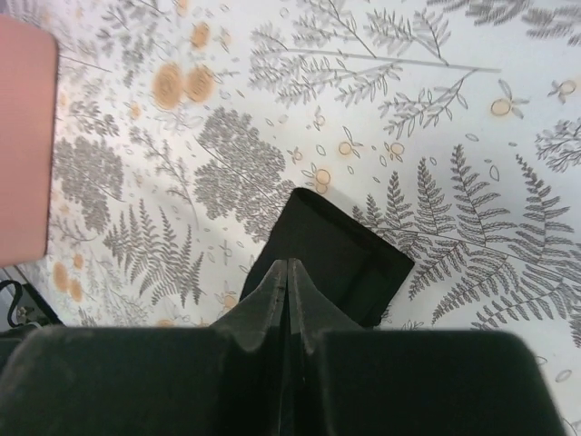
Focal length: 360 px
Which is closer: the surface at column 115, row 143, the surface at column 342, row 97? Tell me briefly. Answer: The surface at column 342, row 97.
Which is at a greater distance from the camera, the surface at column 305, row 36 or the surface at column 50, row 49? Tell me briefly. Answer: It's the surface at column 50, row 49.
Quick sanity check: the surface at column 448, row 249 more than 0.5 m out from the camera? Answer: no
